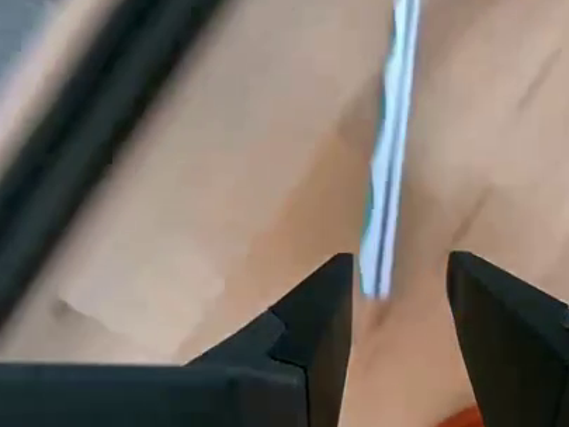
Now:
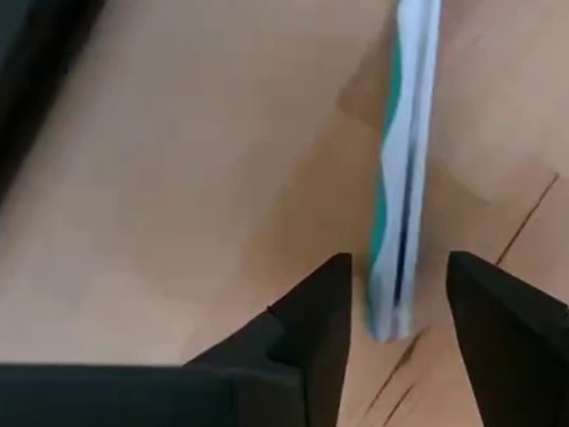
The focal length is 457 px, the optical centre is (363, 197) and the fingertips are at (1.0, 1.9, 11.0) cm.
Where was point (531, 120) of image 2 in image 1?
[477, 148]
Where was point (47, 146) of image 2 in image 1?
[131, 153]
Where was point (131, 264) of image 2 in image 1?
[183, 238]
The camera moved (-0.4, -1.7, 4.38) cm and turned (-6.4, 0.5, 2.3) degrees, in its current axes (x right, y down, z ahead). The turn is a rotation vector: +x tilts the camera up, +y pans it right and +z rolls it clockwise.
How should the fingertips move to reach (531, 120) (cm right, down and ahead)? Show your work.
Same point in image 1: (477, 148)
Lens distortion: small
Without the rotation = (477, 148) rotated by (6.4, -0.5, -2.3) degrees = (472, 91)
Shift in x = 472 - 531 = -59 px
Pixels from centre = 472 - 363 = 109 px
Depth = (focal length * move right - pixels from centre * move ahead) / shift = (457 * (-0.4) - 109 * 4.38) / (-59) = (-182.8 - 477.42) / (-59) = -660.22 / (-59) = 11.2 cm
Right of the camera = (x - centre x) * depth / focal length = (531 - 363) * 11.2 / 457 = 4.1 cm
Down from the camera = (y - centre y) * depth / focal length = (120 - 197) * 11.2 / 457 = -1.9 cm
From the fingertips = (right, down, depth) - fingertips = (4.1, -1.9, 11.2) - (1.0, 1.9, 11.0) = (3.1, -3.8, 0.2) cm
Between the fingers? no
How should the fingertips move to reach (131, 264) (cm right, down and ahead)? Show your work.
Same point in image 1: (183, 238)
Lens distortion: small
Without the rotation = (183, 238) rotated by (6.4, -0.5, -2.3) degrees = (180, 194)
Shift in y = 194 - 264 = -70 px
Pixels from centre = 194 - 197 = -3 px
Depth = (focal length * move down - pixels from centre * move ahead) / shift = (457 * (-1.7) - (-3) * 4.38) / (-70) = (-776.9 - (-13.14)) / (-70) = -763.76 / (-70) = 10.9 cm
Right of the camera = (x - centre x) * depth / focal length = (131 - 363) * 10.9 / 457 = -5.5 cm
Down from the camera = (y - centre y) * depth / focal length = (264 - 197) * 10.9 / 457 = 1.6 cm
From the fingertips = (right, down, depth) - fingertips = (-5.5, 1.6, 10.9) - (1.0, 1.9, 11.0) = (-6.5, -0.3, -0.1) cm
Between the fingers? no
